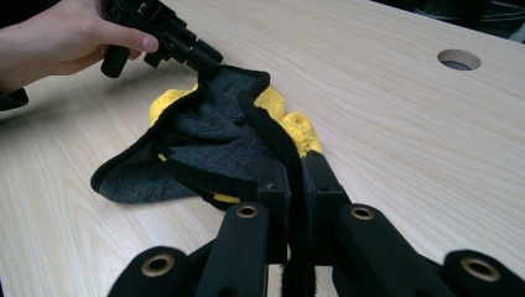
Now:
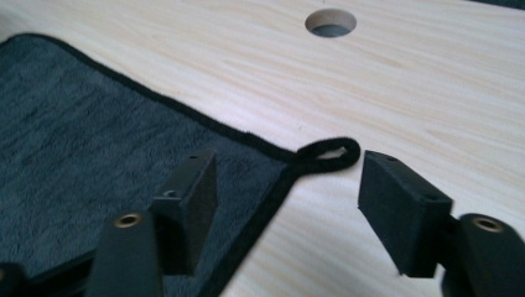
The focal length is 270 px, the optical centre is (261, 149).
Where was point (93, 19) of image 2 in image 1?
[262, 29]
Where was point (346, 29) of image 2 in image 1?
[467, 66]
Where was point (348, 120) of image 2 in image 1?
[481, 127]
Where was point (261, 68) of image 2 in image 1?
[406, 83]
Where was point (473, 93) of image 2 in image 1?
out of view
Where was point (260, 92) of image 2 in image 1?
[408, 98]
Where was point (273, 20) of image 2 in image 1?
[410, 51]
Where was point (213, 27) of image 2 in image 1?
[362, 49]
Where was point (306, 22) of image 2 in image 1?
[438, 56]
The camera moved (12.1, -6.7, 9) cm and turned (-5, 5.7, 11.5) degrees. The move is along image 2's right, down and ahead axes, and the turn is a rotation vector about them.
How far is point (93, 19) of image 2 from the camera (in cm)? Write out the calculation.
In image 1: (262, 29)
Lens distortion: small
Corrected for the turn = (262, 29) rotated by (5, -5.7, -11.5) degrees = (207, 4)
Parallax in x = 207 − 93 = 114 px
Pixels from centre = 207 − 261 = -54 px
Depth = (focal length × move right − pixels from centre × move ahead) ÷ parallax = (270 × 12.1 − (-54) × 9) ÷ 114 = (3267 − (-486)) ÷ 114 = 3753 ÷ 114 = 32.9 cm
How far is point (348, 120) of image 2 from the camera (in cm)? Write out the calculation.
In image 1: (481, 127)
Lens distortion: small
Corrected for the turn = (481, 127) rotated by (5, -5.7, -11.5) degrees = (433, 67)
Parallax in x = 433 − 348 = 85 px
Pixels from centre = 433 − 261 = 172 px
Depth = (focal length × move right − pixels from centre × move ahead) ÷ parallax = (270 × 12.1 − 172 × 9) ÷ 85 = (3267 − 1548) ÷ 85 = 1719 ÷ 85 = 20.2 cm
